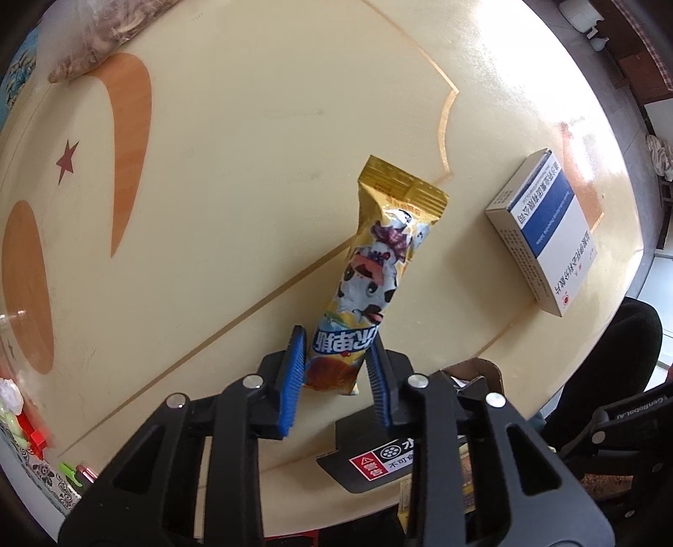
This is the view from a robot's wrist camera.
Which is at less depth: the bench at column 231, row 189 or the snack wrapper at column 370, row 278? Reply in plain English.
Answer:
Between the bench at column 231, row 189 and the snack wrapper at column 370, row 278, the lens is nearest to the snack wrapper.
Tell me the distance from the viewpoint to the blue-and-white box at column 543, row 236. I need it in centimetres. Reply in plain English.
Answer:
Looking through the camera, the blue-and-white box at column 543, row 236 is about 10.5 cm away.
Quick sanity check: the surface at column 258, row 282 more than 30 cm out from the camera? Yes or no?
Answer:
No.
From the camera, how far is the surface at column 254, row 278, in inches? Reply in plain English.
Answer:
In this image, the depth of the surface at column 254, row 278 is roughly 4.9 in.
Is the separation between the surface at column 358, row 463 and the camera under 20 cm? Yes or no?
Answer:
Yes.
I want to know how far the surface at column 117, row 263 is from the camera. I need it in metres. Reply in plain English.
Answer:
The z-distance from the camera to the surface at column 117, row 263 is 0.118 m.
